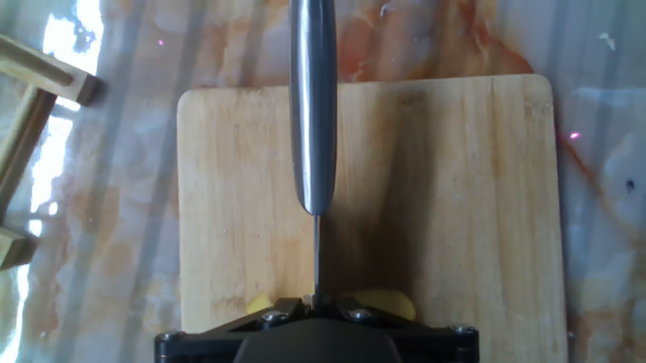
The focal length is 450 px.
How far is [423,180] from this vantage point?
0.28 meters

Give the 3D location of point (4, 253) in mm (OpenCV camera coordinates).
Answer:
(-196, 46, 278)

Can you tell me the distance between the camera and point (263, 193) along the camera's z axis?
0.28 m

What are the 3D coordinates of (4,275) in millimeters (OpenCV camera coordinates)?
(-207, 63, 293)

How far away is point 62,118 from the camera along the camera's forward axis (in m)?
0.29

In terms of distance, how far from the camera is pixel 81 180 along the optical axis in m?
0.29

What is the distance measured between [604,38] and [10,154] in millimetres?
391

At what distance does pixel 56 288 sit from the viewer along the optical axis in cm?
29.4

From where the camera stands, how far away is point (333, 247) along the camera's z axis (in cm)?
27.9

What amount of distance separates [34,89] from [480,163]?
28.3 centimetres

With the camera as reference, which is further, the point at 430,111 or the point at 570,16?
the point at 570,16

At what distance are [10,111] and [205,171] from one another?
5.37 inches

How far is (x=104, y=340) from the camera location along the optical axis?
294 millimetres

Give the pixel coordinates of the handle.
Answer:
(313, 101)

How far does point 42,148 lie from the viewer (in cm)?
29.5

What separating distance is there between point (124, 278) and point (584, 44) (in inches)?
13.31

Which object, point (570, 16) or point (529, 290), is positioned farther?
point (570, 16)
